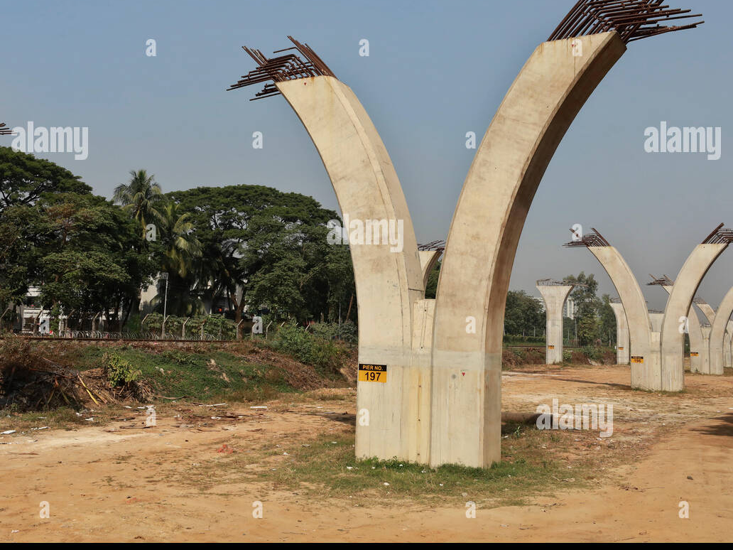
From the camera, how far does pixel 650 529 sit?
6.86 metres

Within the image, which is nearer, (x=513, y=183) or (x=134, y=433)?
(x=513, y=183)

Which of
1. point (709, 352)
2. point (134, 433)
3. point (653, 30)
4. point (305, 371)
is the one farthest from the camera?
point (709, 352)

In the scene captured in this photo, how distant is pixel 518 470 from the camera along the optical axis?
1023 centimetres

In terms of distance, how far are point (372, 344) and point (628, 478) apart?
14.2 ft

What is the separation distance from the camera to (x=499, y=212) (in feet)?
32.4

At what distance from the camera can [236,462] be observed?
1090 cm

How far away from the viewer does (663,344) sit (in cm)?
2833

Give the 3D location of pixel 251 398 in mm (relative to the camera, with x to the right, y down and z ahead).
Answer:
(-3635, 3879, 21075)

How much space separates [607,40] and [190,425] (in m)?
11.9

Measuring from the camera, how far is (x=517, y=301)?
75894 mm

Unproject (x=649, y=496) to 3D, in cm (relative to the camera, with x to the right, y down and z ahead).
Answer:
(364, 285, 865)

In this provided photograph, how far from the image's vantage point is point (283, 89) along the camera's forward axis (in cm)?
1123

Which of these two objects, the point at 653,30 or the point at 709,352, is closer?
the point at 653,30

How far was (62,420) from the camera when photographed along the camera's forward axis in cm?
1502

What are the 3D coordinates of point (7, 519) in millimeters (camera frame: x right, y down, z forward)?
(-3824, 2598, 7139)

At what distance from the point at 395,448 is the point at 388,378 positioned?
42.3 inches

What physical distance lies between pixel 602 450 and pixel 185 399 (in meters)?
12.0

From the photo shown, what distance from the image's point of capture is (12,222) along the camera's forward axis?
3076cm

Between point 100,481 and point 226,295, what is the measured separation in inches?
1583

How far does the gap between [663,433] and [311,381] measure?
1413 centimetres
